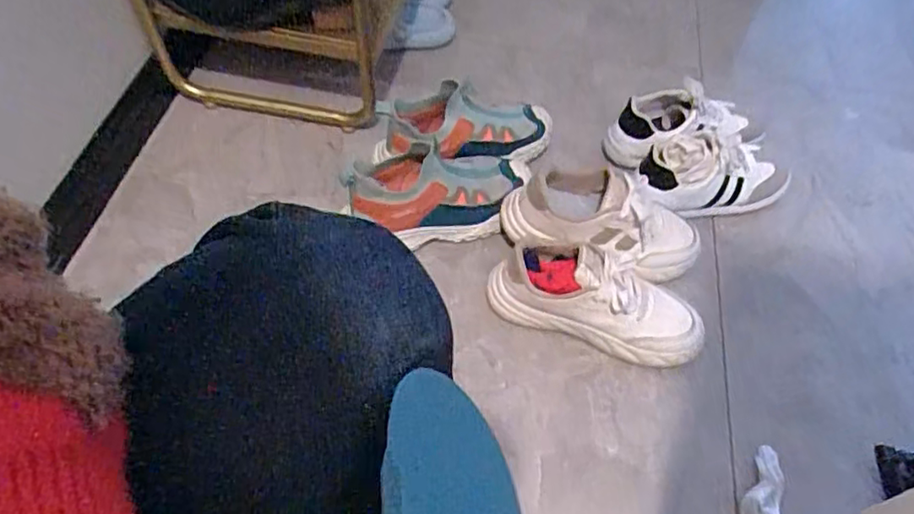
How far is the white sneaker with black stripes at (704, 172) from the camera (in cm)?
83.5
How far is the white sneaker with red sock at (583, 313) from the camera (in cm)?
71.2
